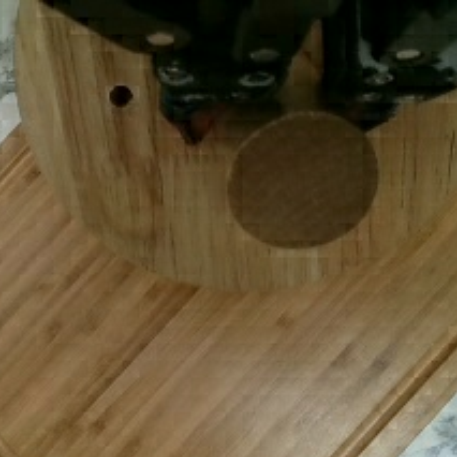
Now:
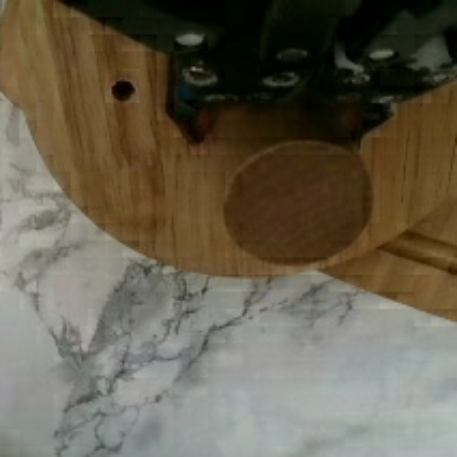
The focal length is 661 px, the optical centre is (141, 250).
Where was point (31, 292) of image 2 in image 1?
out of view
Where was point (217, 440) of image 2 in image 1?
out of view
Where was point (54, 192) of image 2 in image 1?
out of view
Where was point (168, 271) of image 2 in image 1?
out of view
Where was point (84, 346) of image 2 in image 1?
out of view
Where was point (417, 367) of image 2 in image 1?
out of view
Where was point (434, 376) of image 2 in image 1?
out of view
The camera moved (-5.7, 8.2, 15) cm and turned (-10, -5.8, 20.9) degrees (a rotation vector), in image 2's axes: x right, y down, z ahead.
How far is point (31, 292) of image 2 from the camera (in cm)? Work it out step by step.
In image 1: out of view, so can't triangulate
Estimated depth: about 30.9 cm
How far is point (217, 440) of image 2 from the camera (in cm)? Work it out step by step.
In image 1: out of view, so can't triangulate
Estimated depth: about 28.4 cm
